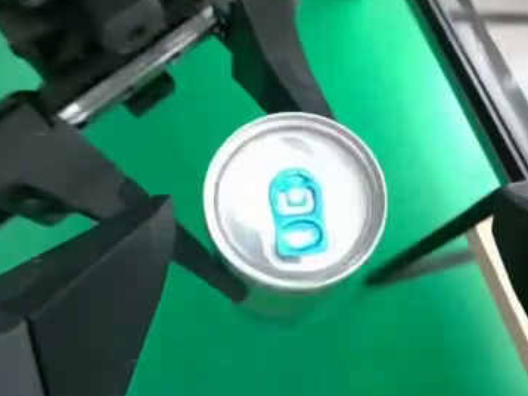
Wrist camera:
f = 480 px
Input: To pick up the slim blue-and-silver canned beverage @ (294,183), how wide is it across?
Output: about 5.1 cm
Input: If I'm looking through this camera, how far away is the slim blue-and-silver canned beverage @ (294,183)?
Output: about 13.7 cm
